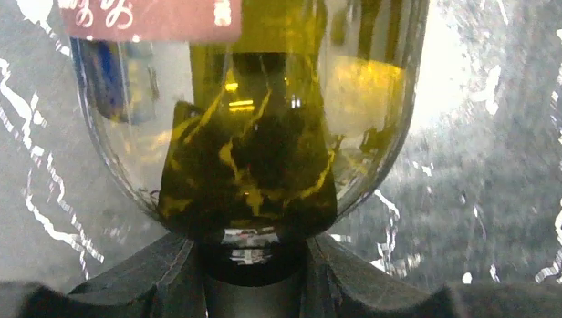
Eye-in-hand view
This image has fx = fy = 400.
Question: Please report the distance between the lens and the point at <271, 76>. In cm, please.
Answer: 7.1

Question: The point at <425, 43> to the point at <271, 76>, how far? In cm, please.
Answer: 8.7

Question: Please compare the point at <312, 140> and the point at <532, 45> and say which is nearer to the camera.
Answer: point at <312, 140>

